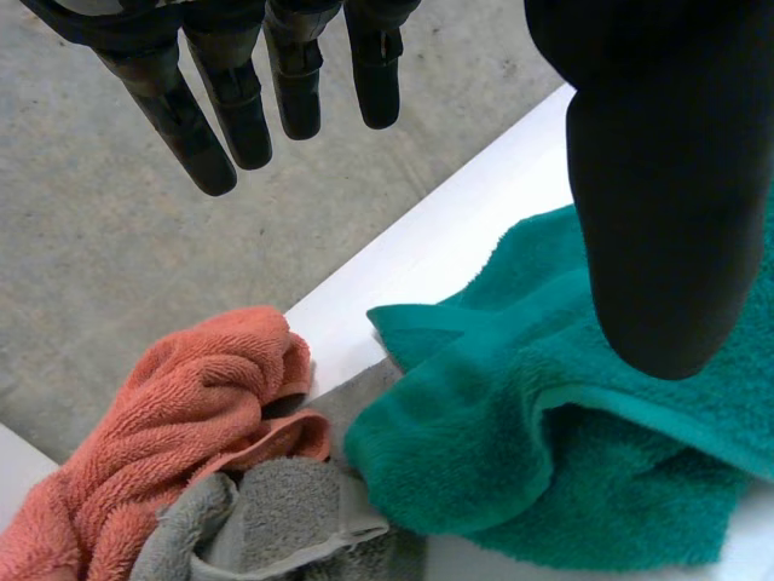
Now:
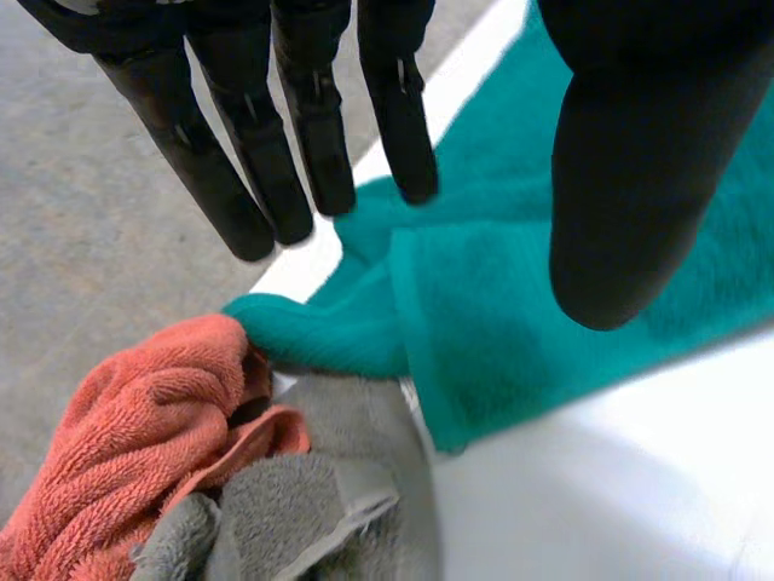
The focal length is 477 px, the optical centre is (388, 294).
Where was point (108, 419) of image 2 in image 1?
[161, 391]
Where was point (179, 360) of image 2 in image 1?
[229, 347]
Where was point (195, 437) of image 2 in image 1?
[230, 421]
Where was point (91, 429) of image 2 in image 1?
[147, 396]
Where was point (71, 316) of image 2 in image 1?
[152, 283]
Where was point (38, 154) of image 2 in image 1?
[148, 136]
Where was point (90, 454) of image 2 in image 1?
[142, 418]
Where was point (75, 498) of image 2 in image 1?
[124, 453]
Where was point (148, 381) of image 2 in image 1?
[199, 364]
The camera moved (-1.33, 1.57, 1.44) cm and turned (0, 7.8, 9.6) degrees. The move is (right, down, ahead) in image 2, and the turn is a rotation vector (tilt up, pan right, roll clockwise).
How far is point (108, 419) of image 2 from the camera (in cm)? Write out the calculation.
Same point in image 1: (161, 391)
Lens distortion: small
Without the rotation = (161, 391) rotated by (0, -7.8, -9.6) degrees = (97, 443)
Parallax in y = 443 - 419 = 24 px
Pixels from centre = 443 - 294 = 149 px
Depth = (focal length * move down - pixels from centre * move ahead) / parallax = (477 * 1.57 - 149 * 1.44) / 24 = (748.89 - 214.56) / 24 = 534.33 / 24 = 22.3 cm
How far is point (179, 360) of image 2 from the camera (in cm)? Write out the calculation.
Same point in image 1: (229, 347)
Lens distortion: small
Without the rotation = (229, 347) rotated by (0, -7.8, -9.6) degrees = (165, 383)
Parallax in y = 383 - 360 = 23 px
Pixels from centre = 383 - 294 = 89 px
Depth = (focal length * move down - pixels from centre * move ahead) / parallax = (477 * 1.57 - 89 * 1.44) / 23 = (748.89 - 128.16) / 23 = 620.73 / 23 = 27.0 cm
